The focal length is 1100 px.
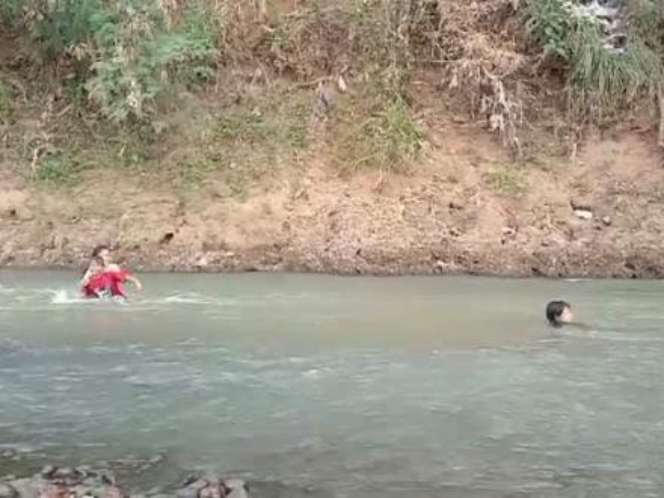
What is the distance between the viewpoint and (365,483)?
636cm

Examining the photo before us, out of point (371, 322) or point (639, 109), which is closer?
point (371, 322)

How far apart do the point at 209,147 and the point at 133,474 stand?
11.2m

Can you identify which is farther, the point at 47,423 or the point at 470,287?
the point at 470,287

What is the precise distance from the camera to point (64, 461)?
269 inches

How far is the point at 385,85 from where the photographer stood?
58.2 feet

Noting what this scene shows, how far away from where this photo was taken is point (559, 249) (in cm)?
1511

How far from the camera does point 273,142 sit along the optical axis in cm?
1743

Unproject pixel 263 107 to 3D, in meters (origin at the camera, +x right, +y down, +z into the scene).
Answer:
(-1.12, -2.31, 18.07)

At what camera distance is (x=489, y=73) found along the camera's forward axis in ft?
57.7

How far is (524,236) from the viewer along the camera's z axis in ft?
50.8

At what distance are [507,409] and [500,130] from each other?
9.80m

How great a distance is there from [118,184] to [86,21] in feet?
8.91

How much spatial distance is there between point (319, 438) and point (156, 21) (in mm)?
11313

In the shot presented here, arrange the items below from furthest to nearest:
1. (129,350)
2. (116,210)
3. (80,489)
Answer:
1. (116,210)
2. (129,350)
3. (80,489)

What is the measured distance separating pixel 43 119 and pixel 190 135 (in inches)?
104

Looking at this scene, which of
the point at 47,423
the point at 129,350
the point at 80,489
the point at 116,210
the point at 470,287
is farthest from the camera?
the point at 116,210

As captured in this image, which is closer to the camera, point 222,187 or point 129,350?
point 129,350

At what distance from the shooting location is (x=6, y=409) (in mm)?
8143

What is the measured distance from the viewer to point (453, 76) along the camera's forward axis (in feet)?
58.2

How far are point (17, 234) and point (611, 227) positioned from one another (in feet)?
28.2

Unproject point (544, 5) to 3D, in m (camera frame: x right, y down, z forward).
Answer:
(3.41, -3.92, 17.55)

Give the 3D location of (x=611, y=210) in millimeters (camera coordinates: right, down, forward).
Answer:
(4067, -560, 15813)
